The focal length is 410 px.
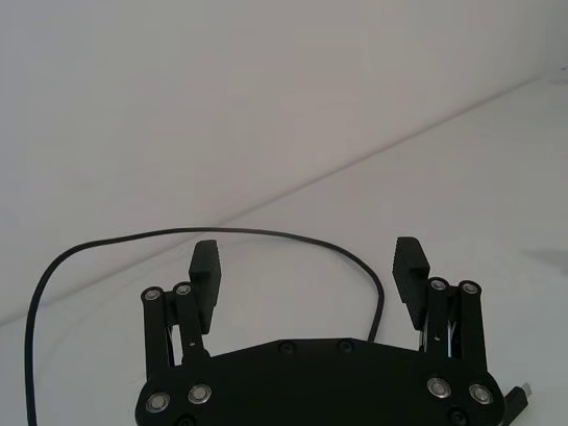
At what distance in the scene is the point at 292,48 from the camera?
50.5 cm

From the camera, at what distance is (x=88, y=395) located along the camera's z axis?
35.3cm

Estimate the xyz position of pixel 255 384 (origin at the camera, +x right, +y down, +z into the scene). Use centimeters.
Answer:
(-0.7, 4.4, 10.4)

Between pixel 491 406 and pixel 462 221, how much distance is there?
0.329 meters

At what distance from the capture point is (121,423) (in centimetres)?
32.3

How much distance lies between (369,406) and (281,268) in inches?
12.79

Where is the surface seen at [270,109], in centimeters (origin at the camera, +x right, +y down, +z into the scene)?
(-1.7, -13.0, 51.9)

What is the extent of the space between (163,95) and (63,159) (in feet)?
0.397

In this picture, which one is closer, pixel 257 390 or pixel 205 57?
pixel 257 390

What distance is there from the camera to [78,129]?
0.413 m

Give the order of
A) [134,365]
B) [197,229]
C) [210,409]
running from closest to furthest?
1. [210,409]
2. [134,365]
3. [197,229]

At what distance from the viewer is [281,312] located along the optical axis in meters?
0.366

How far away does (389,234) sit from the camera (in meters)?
0.417

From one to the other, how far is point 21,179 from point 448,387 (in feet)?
1.411

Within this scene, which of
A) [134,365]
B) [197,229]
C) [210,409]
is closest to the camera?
[210,409]

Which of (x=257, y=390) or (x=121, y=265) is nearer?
(x=257, y=390)

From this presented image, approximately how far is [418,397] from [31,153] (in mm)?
421

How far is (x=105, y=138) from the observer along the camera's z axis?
0.428 meters

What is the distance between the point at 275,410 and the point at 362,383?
0.023 metres

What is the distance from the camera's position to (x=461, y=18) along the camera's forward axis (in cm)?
60.8

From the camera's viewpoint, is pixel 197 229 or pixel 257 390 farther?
pixel 197 229

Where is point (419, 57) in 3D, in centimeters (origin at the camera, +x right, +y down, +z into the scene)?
(20.7, -23.7, 62.0)

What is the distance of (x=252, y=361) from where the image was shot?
11.1 cm
